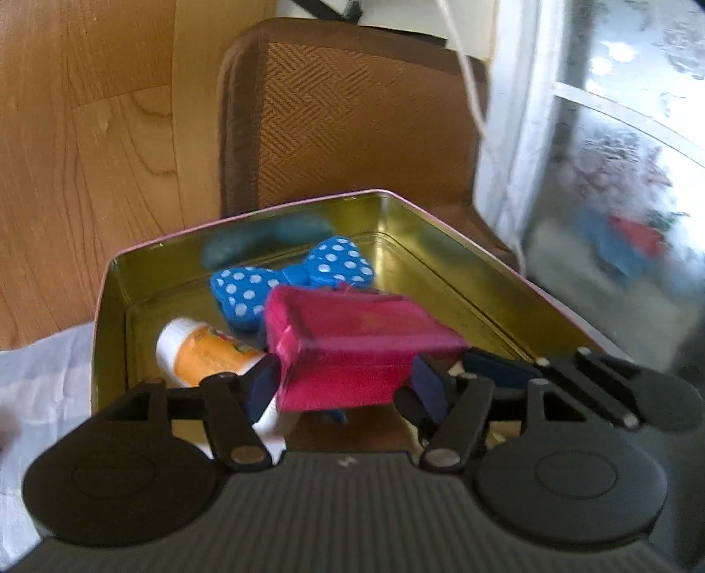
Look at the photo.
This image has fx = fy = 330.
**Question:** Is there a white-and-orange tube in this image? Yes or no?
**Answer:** yes

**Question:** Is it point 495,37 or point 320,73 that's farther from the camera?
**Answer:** point 495,37

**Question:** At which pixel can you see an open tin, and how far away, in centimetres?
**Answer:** 445,229, 30.7 centimeters

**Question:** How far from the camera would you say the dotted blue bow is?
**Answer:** 29.3 centimeters

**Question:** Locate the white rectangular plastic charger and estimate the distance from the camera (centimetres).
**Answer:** can't see any white rectangular plastic charger

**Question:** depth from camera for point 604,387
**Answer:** 12.1 centimeters

